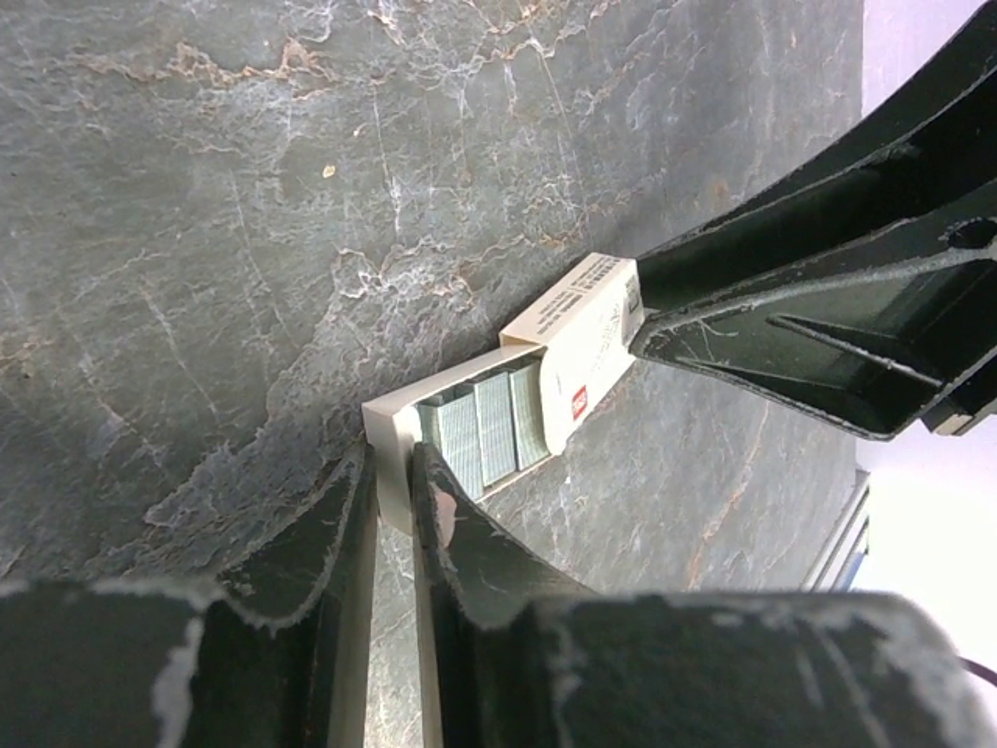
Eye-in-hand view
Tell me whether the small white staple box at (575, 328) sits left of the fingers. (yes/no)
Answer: No
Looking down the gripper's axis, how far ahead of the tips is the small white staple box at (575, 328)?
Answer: 43 millimeters forward.
